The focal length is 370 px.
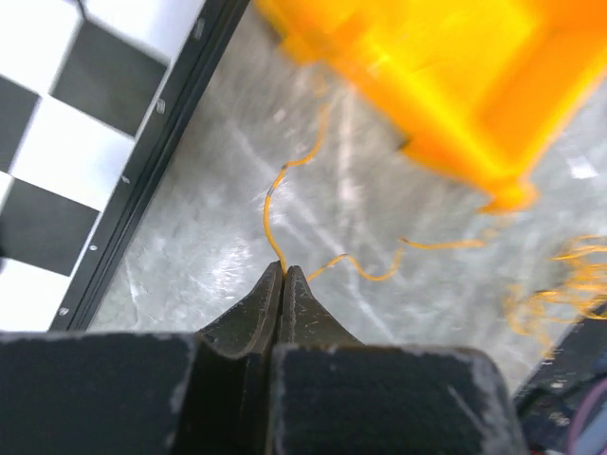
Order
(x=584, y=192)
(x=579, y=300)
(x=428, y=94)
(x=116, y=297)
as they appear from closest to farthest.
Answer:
(x=428, y=94) < (x=116, y=297) < (x=584, y=192) < (x=579, y=300)

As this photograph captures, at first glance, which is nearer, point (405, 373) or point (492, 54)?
point (405, 373)

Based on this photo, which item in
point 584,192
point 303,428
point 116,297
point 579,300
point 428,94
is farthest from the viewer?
point 579,300

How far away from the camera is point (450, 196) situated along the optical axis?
0.24m

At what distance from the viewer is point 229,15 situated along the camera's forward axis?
0.15 meters

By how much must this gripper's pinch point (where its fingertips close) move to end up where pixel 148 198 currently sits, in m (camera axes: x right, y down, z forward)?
(-0.065, -0.032, 0.021)

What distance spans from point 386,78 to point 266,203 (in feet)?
0.34

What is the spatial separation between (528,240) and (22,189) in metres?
0.31

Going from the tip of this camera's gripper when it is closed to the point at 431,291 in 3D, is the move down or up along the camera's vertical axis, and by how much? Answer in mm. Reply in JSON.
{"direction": "down", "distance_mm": 26}

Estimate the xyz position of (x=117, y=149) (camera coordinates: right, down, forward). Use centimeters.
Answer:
(-7.9, -3.5, 15.8)

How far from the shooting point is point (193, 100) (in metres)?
0.16

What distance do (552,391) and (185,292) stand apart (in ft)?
1.16

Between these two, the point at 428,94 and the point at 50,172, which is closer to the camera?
the point at 428,94

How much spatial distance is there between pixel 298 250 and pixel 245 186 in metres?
0.05

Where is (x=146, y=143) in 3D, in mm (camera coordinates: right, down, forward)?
(-68, -38, 161)

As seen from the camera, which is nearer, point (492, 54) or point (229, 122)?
point (229, 122)

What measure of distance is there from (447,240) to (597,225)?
0.14 m

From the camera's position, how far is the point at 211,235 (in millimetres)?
204

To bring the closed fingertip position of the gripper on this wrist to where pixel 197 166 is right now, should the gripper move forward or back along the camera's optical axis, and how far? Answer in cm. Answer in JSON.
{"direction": "forward", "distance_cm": 4.0}

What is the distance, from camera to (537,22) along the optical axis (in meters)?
0.21

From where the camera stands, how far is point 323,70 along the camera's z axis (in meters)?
0.19

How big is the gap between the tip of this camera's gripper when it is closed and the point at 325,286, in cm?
9.2

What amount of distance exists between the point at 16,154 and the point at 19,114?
1.6 cm

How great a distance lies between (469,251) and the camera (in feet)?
0.86

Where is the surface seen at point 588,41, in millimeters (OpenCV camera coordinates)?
(151, -99, 194)

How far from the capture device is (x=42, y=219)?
158 millimetres

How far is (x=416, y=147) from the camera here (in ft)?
0.68
